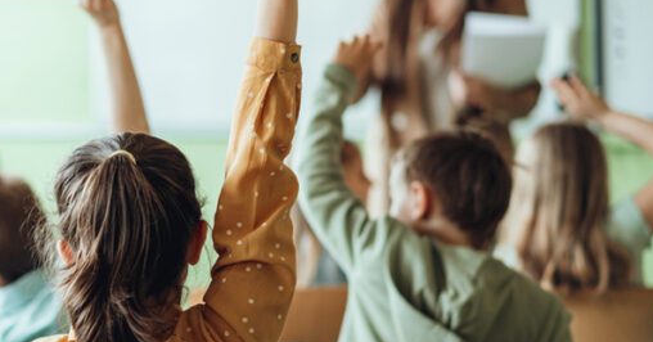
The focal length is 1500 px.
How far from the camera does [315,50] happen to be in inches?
211

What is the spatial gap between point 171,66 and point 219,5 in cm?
29

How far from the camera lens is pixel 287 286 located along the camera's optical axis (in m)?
1.71

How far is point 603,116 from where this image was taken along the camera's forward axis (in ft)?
10.7

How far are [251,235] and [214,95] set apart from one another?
382 cm

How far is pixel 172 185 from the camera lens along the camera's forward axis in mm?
1637

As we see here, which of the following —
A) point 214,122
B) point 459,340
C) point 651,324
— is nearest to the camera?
point 459,340

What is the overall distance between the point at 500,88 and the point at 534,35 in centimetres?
29

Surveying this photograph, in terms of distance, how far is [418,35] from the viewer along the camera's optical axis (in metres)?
5.14

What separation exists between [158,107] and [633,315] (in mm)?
2772

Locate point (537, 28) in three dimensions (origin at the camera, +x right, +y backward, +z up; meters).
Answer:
(0.63, -4.56, 0.42)

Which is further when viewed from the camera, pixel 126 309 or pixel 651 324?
pixel 651 324

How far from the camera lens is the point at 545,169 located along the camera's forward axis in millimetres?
3218

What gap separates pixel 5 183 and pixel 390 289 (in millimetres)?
880

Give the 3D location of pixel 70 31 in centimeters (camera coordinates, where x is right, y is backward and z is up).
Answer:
(-97, -563, 53)

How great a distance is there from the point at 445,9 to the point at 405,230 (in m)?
2.77

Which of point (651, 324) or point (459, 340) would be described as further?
point (651, 324)

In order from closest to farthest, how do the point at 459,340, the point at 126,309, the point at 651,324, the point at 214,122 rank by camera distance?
the point at 126,309, the point at 459,340, the point at 651,324, the point at 214,122

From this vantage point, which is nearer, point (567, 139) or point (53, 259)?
point (53, 259)

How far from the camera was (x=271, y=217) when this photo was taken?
1.70 meters

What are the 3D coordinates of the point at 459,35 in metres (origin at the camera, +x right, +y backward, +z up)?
(0.44, -5.09, 0.45)

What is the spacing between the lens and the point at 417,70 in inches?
199

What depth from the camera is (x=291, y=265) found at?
1.71 meters
